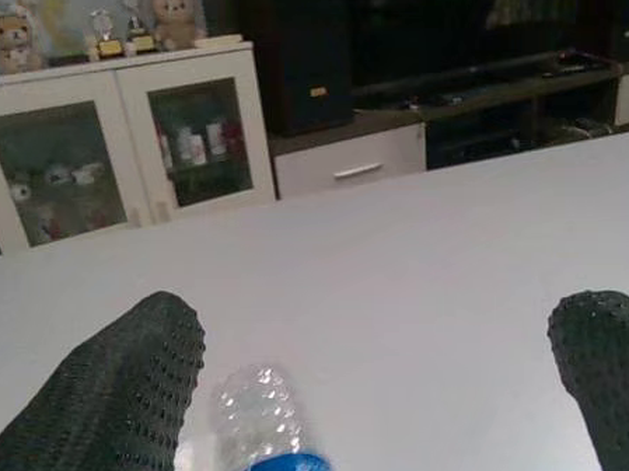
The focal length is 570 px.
### Could you figure out which of the spot at pixel (166, 177) and the spot at pixel (60, 404) is farther away?
The spot at pixel (166, 177)

### What's farther from the viewpoint: the spot at pixel (234, 470) or the spot at pixel (116, 468)?
The spot at pixel (234, 470)

### Which is the far one, the spot at pixel (426, 394) or the spot at pixel (185, 146)?
The spot at pixel (185, 146)

### Estimate the distance between the camera and the spot at pixel (56, 443).
Around 6.1 cm

### Measure the straight-line distance from the spot at pixel (116, 468) to the spot at pixel (56, 443).
Around 0.9 cm

